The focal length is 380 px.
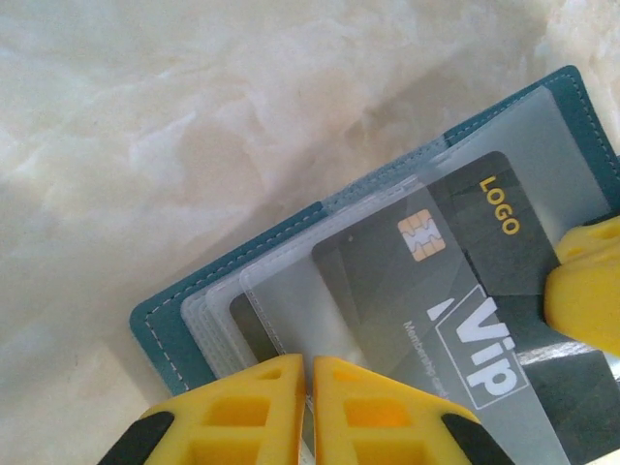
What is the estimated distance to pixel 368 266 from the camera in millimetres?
99

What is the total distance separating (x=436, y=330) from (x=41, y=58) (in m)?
0.12

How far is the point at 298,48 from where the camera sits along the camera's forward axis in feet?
0.40

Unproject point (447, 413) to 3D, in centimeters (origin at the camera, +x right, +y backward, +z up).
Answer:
(2.4, -6.4, -3.0)

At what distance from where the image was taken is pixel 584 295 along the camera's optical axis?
0.09 metres

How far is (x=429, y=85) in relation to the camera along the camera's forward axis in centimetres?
14.9

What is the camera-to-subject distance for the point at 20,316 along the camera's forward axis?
8.0cm

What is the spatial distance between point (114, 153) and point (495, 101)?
0.16 meters

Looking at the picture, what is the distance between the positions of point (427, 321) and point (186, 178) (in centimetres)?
7.4

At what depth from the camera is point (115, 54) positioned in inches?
3.73

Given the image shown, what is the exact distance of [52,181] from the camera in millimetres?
85

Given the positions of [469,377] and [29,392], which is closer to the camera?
[29,392]

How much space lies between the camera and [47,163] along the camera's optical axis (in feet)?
0.28

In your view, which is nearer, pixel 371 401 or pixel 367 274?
pixel 371 401

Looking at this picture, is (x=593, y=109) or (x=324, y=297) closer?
(x=324, y=297)

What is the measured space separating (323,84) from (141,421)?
10.6 cm

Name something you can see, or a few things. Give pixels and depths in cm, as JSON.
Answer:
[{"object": "dark grey card", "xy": [426, 281], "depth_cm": 10.0}]

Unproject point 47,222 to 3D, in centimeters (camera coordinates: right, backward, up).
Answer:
(-5.7, -8.4, 0.3)
